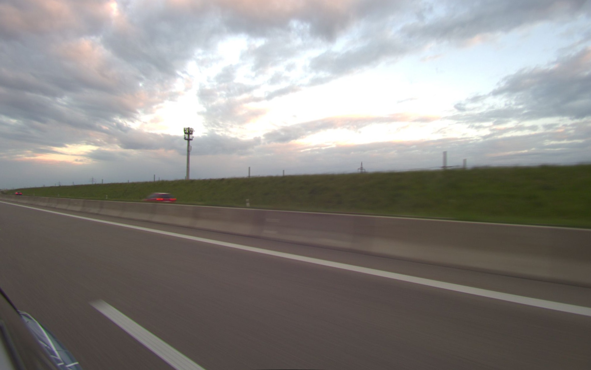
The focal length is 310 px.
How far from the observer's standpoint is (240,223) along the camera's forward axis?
9667 mm

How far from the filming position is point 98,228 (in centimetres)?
1169

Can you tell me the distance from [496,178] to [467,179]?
2.19 meters

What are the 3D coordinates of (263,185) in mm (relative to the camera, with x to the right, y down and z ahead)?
(-4015, 250, 44610)

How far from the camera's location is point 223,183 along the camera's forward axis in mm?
52331

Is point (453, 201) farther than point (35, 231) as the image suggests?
Yes

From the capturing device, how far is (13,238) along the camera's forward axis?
30.8ft

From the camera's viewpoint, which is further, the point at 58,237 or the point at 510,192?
the point at 510,192

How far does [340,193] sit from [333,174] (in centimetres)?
562

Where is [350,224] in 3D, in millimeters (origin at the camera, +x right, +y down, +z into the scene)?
(1385, 917, 7094)

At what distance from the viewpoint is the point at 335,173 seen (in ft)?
129

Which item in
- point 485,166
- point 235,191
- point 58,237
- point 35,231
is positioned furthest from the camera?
point 235,191

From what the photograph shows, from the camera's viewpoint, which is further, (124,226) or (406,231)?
(124,226)

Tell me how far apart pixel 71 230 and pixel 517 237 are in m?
13.2

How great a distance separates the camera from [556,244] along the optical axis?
4.75 m

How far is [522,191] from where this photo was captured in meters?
23.5

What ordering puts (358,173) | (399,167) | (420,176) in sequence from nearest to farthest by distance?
1. (420,176)
2. (399,167)
3. (358,173)

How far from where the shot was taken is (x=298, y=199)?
3662 cm

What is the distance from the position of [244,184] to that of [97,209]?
1172 inches

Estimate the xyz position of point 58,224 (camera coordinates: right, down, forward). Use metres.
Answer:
(-9.88, 1.69, 13.07)

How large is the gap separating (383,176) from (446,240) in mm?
29118

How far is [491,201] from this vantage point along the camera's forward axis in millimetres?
23905

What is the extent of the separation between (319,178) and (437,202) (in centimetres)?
1594
